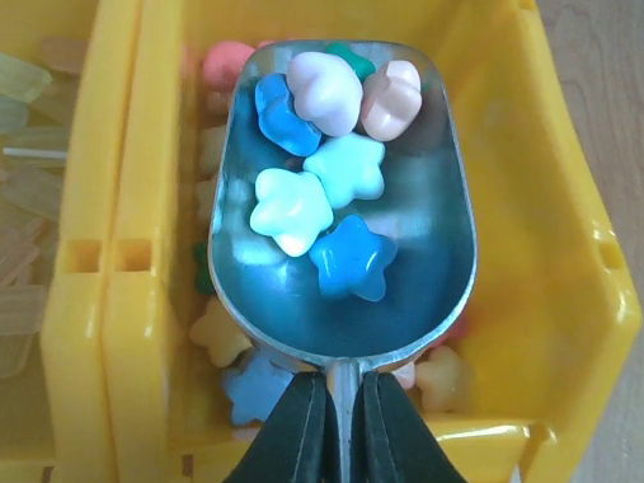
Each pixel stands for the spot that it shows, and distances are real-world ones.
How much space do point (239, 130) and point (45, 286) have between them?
9.3 cm

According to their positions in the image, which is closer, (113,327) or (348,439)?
(348,439)

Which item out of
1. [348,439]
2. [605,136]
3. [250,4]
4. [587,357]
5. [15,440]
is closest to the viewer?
[348,439]

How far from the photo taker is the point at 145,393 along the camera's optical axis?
104mm

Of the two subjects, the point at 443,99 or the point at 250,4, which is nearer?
the point at 443,99

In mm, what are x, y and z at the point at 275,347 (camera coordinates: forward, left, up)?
(93, 9, -20)

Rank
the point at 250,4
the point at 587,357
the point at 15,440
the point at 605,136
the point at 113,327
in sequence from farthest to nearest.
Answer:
1. the point at 605,136
2. the point at 250,4
3. the point at 15,440
4. the point at 587,357
5. the point at 113,327

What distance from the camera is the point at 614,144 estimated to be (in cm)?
24.6

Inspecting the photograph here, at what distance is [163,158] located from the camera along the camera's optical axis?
112 mm

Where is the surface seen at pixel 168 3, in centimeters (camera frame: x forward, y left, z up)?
(13.2, 4.1, 6.4)

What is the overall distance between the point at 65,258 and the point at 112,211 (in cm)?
1.3

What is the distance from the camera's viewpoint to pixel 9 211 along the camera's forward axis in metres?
0.178

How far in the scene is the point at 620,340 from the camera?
0.117 meters

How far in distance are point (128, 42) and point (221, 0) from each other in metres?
0.065

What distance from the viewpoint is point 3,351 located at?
0.161 metres

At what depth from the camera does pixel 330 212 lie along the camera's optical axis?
13.2 centimetres

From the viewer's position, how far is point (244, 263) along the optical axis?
117 mm

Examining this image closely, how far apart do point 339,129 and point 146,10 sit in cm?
5.9

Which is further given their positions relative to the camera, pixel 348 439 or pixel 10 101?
pixel 10 101

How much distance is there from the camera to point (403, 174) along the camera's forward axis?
0.134m

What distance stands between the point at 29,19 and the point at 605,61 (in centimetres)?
28.4

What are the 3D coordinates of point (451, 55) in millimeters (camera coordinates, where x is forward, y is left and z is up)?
(191, -51, 73)
